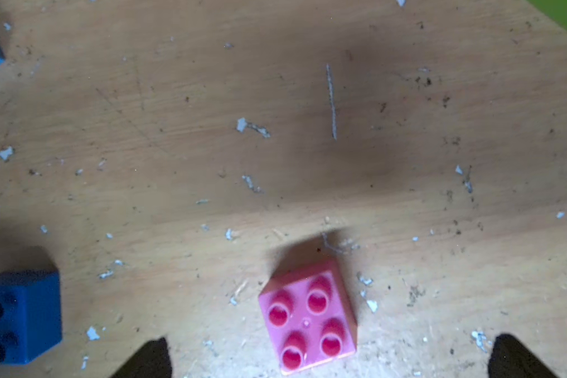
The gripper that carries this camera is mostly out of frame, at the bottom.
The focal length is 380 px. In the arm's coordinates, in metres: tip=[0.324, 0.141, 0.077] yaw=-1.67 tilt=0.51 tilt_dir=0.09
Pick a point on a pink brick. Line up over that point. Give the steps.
Pink brick: at (304, 299)
Where the gripper would land: (333, 291)
Error right in the picture ≈ -0.012 m
Error up in the picture ≈ -0.003 m
Picture right, in the arm's axes = (cos(yaw), sin(yaw)) = (cos(-1.67), sin(-1.67)) = (-0.099, -0.995)
Picture up, in the arm's axes = (-sin(yaw), cos(yaw)) = (0.995, -0.099)
Move = error right × picture right + error up × picture up = -0.012 × (-0.099, -0.995) + (-0.003) × (0.995, -0.099) = (-0.002, 0.012) m
Goal = tip + move = (0.324, 0.141) + (-0.002, 0.012) = (0.322, 0.153) m
Length of the move = √((-0.002)² + 0.012²) = 0.012 m
Lined up to begin with (within 0.02 m)? 0.012 < 0.02, so yes
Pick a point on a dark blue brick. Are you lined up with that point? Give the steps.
Dark blue brick: at (6, 311)
Where the gripper would land: (333, 291)
Error right in the picture ≈ -0.139 m
Error up in the picture ≈ -0.014 m
Picture right, in the arm's axes = (cos(yaw), sin(yaw)) = (cos(-1.67), sin(-1.67)) = (-0.099, -0.995)
Picture up, in the arm's axes = (-sin(yaw), cos(yaw)) = (0.995, -0.099)
Move = error right × picture right + error up × picture up = -0.139 × (-0.099, -0.995) + (-0.014) × (0.995, -0.099) = (0.000, 0.140) m
Goal = tip + move = (0.324, 0.141) + (0.000, 0.140) = (0.324, 0.281) m
Length of the move = √(0.000² + 0.140²) = 0.140 m
Lined up (within 0.02 m)? 0.140 ≥ 0.02, so no
